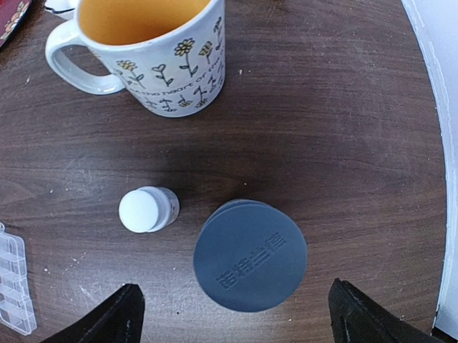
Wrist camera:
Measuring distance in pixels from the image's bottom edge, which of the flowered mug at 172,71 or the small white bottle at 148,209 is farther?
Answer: The flowered mug.
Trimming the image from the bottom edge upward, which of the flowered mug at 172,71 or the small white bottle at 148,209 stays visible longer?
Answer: The flowered mug.
